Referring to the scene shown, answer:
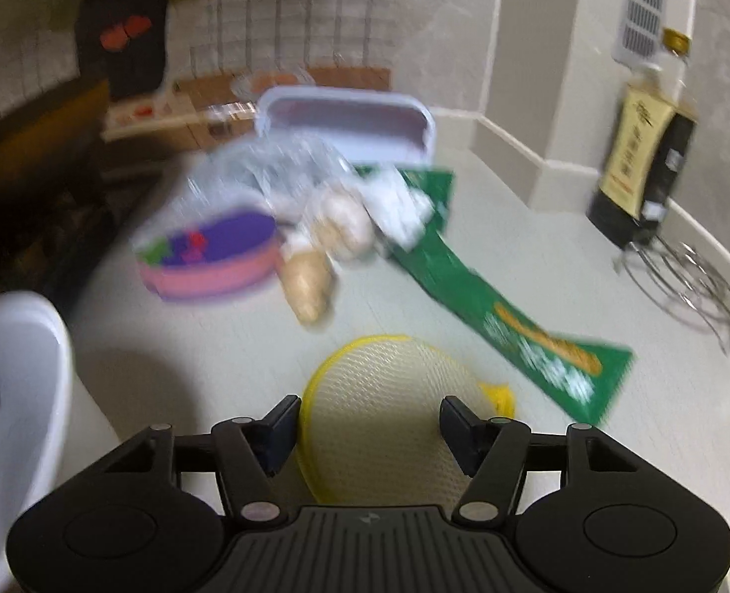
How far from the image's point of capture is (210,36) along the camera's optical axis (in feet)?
1.276

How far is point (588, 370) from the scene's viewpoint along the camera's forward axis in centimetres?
18.4

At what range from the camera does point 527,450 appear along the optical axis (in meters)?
0.079

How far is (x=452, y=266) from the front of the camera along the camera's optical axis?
250 mm

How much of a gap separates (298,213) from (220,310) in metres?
0.105

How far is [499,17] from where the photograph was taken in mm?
405

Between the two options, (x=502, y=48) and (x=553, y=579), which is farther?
(x=502, y=48)

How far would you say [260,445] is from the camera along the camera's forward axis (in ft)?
0.331

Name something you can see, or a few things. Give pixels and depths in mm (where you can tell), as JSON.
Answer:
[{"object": "round yellow mesh disc", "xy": [381, 406]}, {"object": "garlic bulb", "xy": [346, 222], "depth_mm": 262}, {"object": "clear plastic bag", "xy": [277, 167]}, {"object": "long green wrapper", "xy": [490, 306], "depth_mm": 221}, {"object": "white tray", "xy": [346, 118], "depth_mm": 329}, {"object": "dark sauce bottle", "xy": [644, 157], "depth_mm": 289}]

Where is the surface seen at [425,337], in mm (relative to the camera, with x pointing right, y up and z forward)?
(39, -26, 237)

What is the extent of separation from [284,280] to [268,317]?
1.08 inches

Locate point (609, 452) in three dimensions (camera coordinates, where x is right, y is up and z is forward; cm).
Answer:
(5.9, -3.7, 7.0)

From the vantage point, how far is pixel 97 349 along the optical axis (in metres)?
0.210

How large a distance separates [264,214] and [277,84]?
294 millimetres

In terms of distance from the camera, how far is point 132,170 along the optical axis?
44.8 cm

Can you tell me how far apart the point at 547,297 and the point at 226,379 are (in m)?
0.244

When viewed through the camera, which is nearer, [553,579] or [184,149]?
[553,579]

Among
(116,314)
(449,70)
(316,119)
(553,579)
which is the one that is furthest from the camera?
(449,70)
